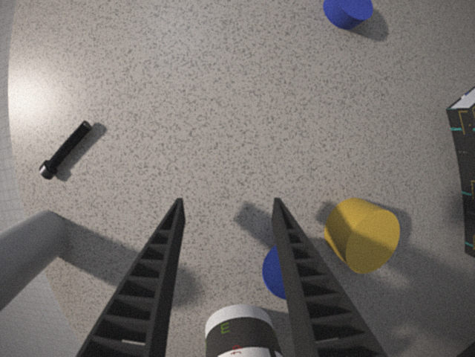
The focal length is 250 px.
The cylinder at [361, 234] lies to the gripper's right.
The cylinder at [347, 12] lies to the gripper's right.
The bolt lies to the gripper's left.
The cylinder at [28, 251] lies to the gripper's left.
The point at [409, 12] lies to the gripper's right.
